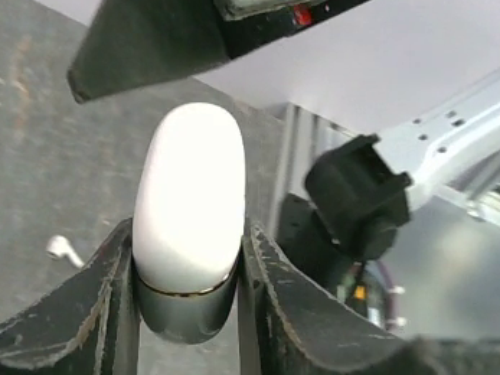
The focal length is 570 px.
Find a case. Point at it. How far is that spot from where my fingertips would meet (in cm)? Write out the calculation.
Where the fingertips would meet: pixel (192, 233), depth ≈ 14.9 cm
Case: pixel (190, 176), depth ≈ 11.4 cm
Forward = object depth - fingertip depth = 11.4 - 14.9 = -3.5 cm
Right of the fingertips ≈ 0.0 cm
Down from the fingertips ≈ -1.6 cm
Distance = sqrt(forward^2 + right^2 + down^2) = sqrt((-3.5)^2 + 0.0^2 + (-1.6)^2) = 3.8 cm
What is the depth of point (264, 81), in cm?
79.5
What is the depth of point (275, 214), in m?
0.615
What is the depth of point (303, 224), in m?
0.546
